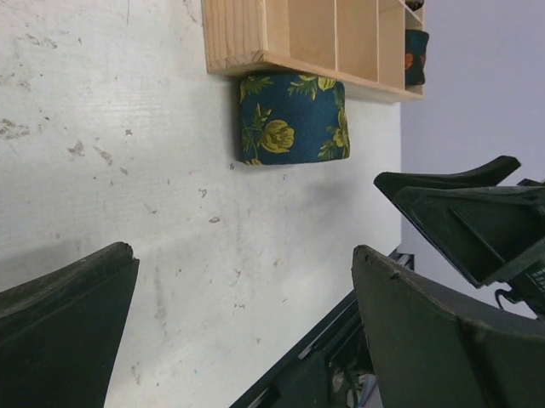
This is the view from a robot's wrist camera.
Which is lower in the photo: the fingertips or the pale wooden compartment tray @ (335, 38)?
the fingertips
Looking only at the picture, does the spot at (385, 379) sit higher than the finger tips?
no
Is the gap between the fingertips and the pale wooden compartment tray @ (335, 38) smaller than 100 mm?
no
